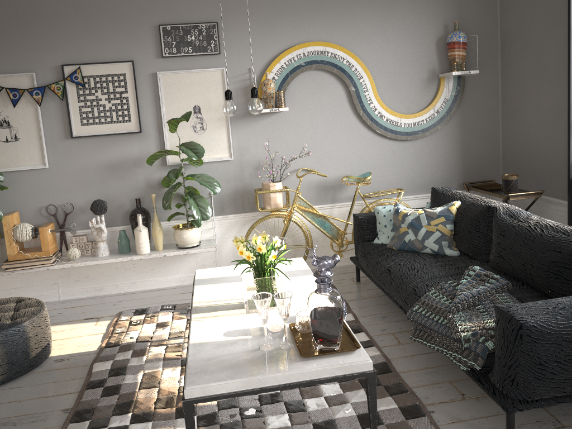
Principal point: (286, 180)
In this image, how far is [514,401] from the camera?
2.04 m

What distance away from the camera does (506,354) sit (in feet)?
6.68

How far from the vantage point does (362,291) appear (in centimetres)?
396

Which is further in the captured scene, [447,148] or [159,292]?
[447,148]

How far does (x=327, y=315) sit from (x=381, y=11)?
333cm

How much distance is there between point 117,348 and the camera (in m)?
3.25

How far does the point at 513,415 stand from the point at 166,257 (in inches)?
123

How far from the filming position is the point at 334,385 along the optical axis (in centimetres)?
263

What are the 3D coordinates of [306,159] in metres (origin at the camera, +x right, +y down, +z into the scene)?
(0.19, -0.19, 4.52)

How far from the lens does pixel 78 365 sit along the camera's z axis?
3105 millimetres

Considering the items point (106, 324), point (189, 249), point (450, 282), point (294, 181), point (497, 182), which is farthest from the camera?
point (497, 182)

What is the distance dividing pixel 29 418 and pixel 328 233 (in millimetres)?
2646

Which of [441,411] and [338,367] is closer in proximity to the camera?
[338,367]

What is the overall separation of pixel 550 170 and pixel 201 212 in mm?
2926

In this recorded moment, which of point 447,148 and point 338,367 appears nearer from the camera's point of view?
point 338,367

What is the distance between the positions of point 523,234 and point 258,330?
1.58 meters

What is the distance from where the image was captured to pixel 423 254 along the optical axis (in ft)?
11.3

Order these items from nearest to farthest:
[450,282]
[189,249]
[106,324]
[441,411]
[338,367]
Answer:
[338,367]
[441,411]
[450,282]
[106,324]
[189,249]

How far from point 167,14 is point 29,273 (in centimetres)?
252

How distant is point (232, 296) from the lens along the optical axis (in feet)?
8.76

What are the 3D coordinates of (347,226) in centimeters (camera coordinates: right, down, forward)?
(55, 41, 444)

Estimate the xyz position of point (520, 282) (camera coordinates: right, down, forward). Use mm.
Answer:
(1329, 578, 2797)

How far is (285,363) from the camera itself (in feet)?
6.27
